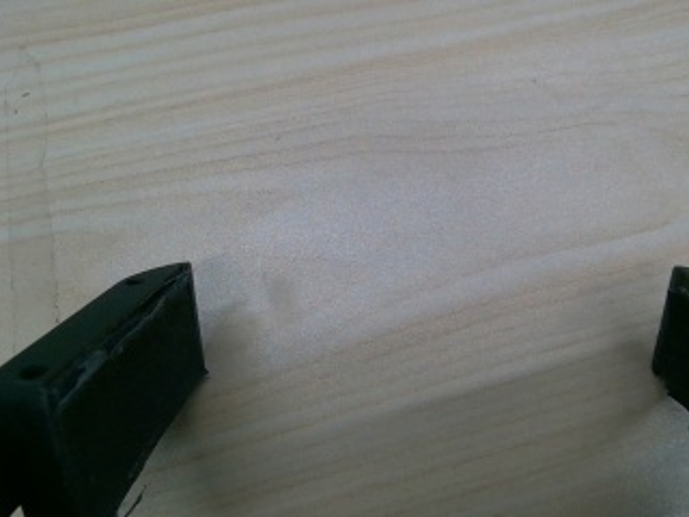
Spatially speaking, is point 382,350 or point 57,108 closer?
point 382,350

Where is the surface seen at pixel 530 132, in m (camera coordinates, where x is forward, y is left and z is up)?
(0.110, -0.046, 0.031)

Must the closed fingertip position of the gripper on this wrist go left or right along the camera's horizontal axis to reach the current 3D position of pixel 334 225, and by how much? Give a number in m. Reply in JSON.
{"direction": "left", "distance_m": 0.022}

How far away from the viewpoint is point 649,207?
10.2cm

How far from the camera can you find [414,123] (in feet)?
0.373

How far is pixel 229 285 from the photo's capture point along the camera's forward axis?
10.5 centimetres

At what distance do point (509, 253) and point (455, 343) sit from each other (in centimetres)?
2.4

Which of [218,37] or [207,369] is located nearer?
[207,369]

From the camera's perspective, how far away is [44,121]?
12.3cm

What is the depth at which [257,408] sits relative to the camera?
9.7 centimetres

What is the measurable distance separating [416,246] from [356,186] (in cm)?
2.0

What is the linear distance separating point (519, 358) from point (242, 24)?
0.110 metres

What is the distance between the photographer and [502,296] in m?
0.099

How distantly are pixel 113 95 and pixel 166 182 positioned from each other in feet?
0.098

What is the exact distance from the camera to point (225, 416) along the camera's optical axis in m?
0.097

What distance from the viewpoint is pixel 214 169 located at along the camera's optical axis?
0.376 ft

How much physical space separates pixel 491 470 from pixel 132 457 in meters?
0.064

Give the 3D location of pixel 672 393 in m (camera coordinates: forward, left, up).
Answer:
(0.082, -0.062, -0.025)

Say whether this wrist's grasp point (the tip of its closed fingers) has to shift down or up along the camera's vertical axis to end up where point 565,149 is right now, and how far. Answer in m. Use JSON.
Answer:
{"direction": "up", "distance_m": 0.034}

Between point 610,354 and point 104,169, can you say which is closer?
point 610,354

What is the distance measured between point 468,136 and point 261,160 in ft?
0.165

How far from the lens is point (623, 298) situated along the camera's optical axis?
96 mm

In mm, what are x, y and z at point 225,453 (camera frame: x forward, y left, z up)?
(95, 23, -39)

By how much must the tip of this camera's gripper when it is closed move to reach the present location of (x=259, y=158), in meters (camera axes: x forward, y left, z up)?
(0.002, 0.040, 0.032)

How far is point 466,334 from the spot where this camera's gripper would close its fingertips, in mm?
18
